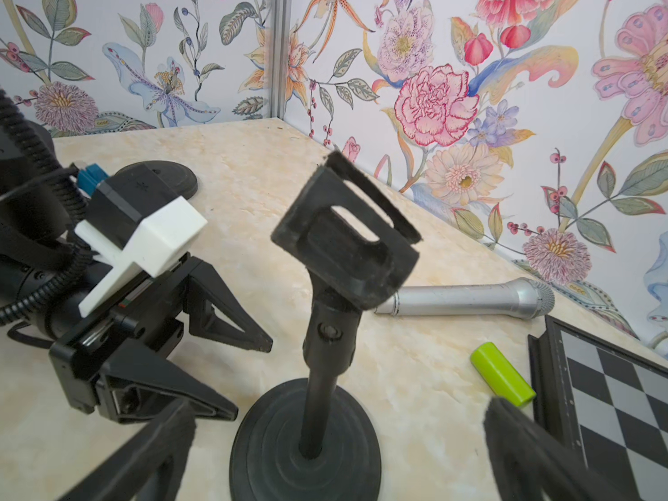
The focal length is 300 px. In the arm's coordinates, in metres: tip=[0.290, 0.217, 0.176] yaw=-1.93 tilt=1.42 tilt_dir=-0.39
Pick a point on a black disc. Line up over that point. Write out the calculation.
Black disc: at (287, 489)
Spot straight below the gripper: below the image
Gap right in the image ≈ -0.009 m
Gap up in the image ≈ 0.027 m
Image right, in the arm's axes = (cos(yaw), sin(yaw)) = (cos(-1.93), sin(-1.93)) = (-0.352, -0.936)
Image up, in the arm's axes = (-sin(yaw), cos(yaw)) = (0.936, -0.352)
Move = gap right × image right + gap up × image up = -0.009 × (-0.352, -0.936) + 0.027 × (0.936, -0.352) = (0.028, -0.001) m
New position = tip + move = (0.290, 0.217) + (0.028, -0.001) = (0.318, 0.216) m
Length of the move = √(0.028² + (-0.001)²) = 0.028 m
Lined up to begin with (within 0.02 m)? 0.028 ≥ 0.02, so no
